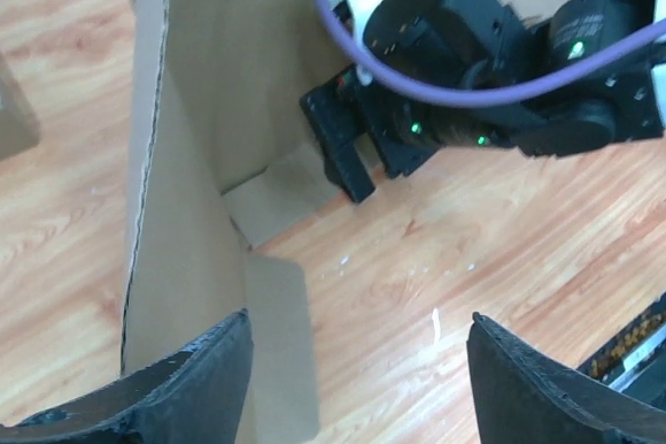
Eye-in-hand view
| gripper lateral delta to the box located at x=235, y=47 (meters; count right as positive) | -0.092 |
| the box located at x=235, y=47 distance along gripper axis (meters) | 0.265 |
